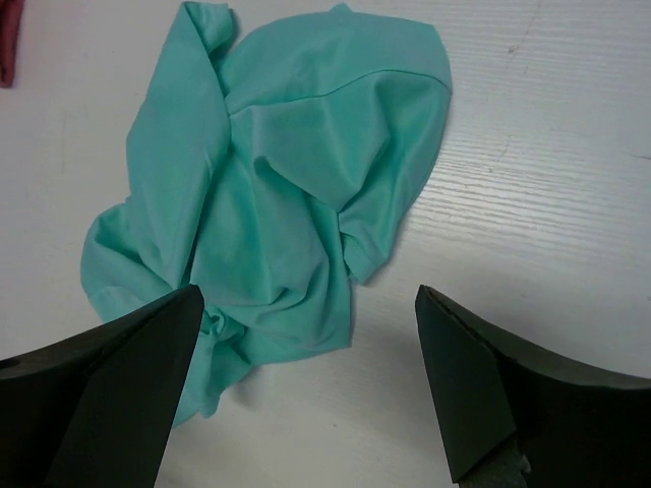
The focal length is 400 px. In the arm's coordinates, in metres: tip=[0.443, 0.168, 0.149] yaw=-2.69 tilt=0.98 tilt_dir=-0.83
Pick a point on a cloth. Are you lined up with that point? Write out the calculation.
Cloth: pixel (281, 153)
Spot straight below the gripper: (394, 280)
Offset right in the image ≈ -0.050 m
Offset up in the image ≈ 0.075 m
Image right, in the arm's axes = (cos(yaw), sin(yaw)) = (cos(-2.69), sin(-2.69)) = (-0.900, -0.436)
Image up, in the arm's axes = (-sin(yaw), cos(yaw)) = (0.436, -0.900)
Move = offset right × image right + offset up × image up = -0.050 × (-0.900, -0.436) + 0.075 × (0.436, -0.900) = (0.078, -0.046) m
New position = tip + move = (0.443, 0.168) + (0.078, -0.046) = (0.521, 0.122) m
Length of the move = √(0.078² + (-0.046)²) = 0.091 m
Lined up (within 0.02 m)? 0.091 ≥ 0.02, so no
